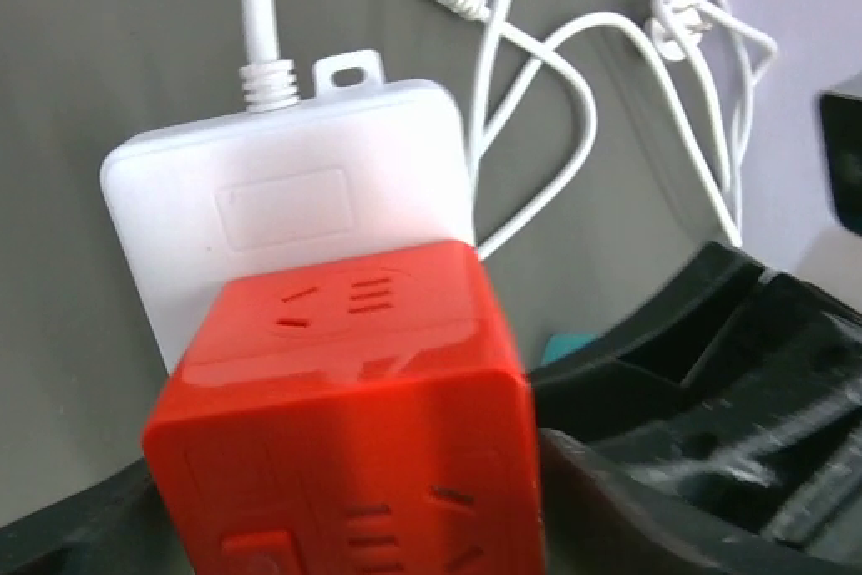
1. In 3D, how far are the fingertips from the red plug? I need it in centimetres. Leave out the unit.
5.7
